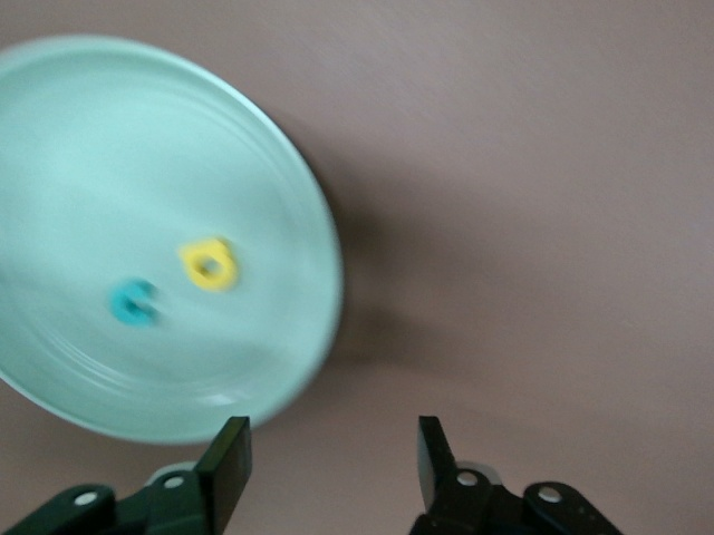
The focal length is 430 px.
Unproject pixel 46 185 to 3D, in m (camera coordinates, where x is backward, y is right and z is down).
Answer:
(-0.210, -0.154, -0.043)

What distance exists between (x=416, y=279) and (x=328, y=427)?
0.11m

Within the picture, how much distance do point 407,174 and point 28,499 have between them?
0.32 m

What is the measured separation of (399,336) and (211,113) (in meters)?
0.15

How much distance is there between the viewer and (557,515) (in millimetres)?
96

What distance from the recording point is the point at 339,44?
19.3cm

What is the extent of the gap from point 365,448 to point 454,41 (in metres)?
0.23

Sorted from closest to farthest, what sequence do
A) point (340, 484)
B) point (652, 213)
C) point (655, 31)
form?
point (655, 31), point (652, 213), point (340, 484)

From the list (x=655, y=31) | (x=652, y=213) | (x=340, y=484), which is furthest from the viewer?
(x=340, y=484)

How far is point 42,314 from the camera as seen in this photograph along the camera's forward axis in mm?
231

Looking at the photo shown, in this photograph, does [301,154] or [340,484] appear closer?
[301,154]

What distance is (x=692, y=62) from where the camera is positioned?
0.632 ft

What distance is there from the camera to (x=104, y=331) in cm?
23.6

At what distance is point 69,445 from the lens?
0.888 feet

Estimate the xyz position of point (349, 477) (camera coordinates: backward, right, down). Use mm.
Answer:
(-273, -7, 130)

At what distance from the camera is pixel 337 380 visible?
0.25 metres

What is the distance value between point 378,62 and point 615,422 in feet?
0.79

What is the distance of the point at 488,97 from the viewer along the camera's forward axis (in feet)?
0.65

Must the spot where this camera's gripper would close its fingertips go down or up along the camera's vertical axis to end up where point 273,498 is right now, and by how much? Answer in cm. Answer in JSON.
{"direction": "down", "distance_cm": 8.6}

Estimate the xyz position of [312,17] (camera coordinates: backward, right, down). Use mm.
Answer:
(-190, -21, -113)

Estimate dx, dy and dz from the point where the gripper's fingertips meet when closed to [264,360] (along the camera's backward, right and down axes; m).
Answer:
(-0.069, -0.041, -0.015)

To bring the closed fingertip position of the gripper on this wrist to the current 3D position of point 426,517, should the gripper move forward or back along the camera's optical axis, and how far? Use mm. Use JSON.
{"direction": "back", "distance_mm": 74}

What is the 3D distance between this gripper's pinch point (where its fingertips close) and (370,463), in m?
0.12

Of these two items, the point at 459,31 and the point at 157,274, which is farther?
the point at 157,274

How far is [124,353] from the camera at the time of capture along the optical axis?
24.0cm

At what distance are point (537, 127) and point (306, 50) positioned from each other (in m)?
0.11

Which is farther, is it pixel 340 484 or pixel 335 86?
pixel 340 484
